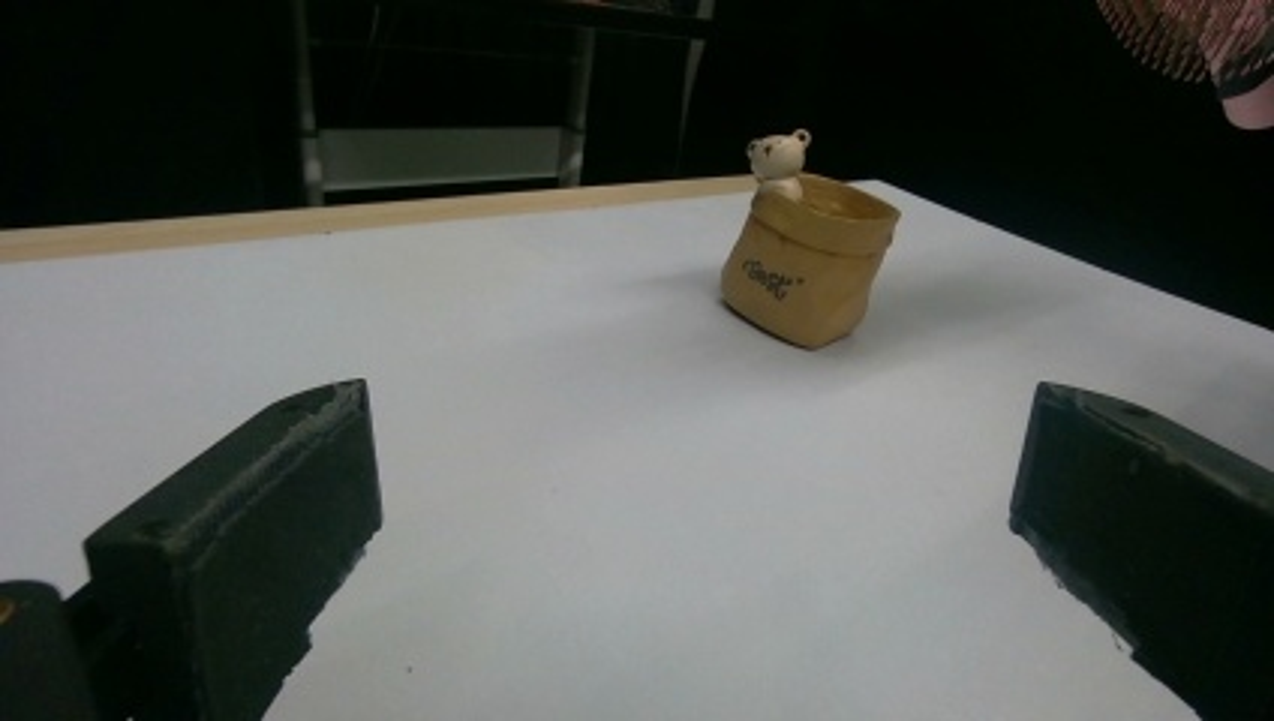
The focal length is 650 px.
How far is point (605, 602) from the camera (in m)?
0.197
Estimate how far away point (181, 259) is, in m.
0.328
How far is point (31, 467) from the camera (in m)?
0.200
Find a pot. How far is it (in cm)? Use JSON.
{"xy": [809, 262], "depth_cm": 33.8}
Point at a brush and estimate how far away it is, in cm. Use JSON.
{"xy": [1194, 40], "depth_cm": 27.0}
